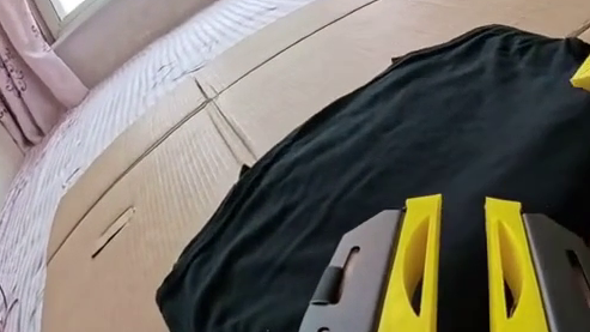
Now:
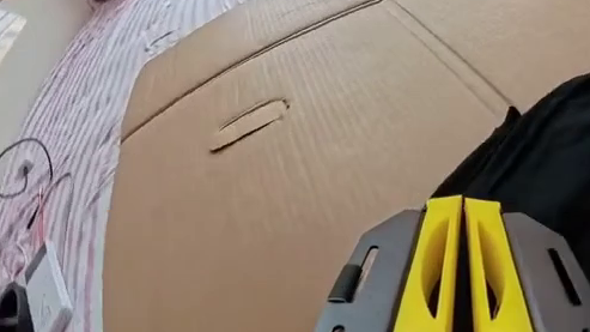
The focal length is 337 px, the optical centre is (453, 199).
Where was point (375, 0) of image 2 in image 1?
[201, 107]
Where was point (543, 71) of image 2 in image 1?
[294, 125]
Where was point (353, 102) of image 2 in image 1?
[168, 195]
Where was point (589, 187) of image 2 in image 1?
[288, 210]
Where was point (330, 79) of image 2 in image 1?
[160, 182]
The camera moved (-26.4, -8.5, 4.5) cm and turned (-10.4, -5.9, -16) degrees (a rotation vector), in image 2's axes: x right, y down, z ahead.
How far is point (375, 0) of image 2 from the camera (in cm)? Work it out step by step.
Match in image 1: (201, 107)
Lens distortion: too large to triangulate
Depth ~ 57.5 cm
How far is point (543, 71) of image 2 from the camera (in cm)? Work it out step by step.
Match in image 1: (294, 125)
Lens distortion: too large to triangulate
Depth ~ 42.2 cm
